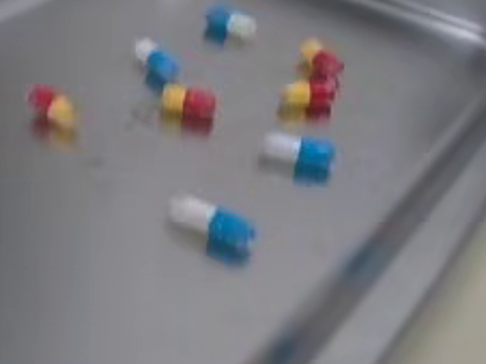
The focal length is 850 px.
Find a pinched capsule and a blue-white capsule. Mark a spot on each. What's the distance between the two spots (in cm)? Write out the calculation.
Pinched capsule: at (229, 235), depth ≈ 21.6 cm
Blue-white capsule: at (310, 156), depth ≈ 24.7 cm
Difference in the image plane ≈ 3.4 cm
Depth difference = 24.7 − 21.6 = 3.1 cm
Total distance = √(difference in the image plane² + depth difference²) = √(3.4² + 3.1²) = 4.6 cm
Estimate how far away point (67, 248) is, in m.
0.21
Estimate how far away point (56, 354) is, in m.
0.18
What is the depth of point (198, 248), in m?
0.21
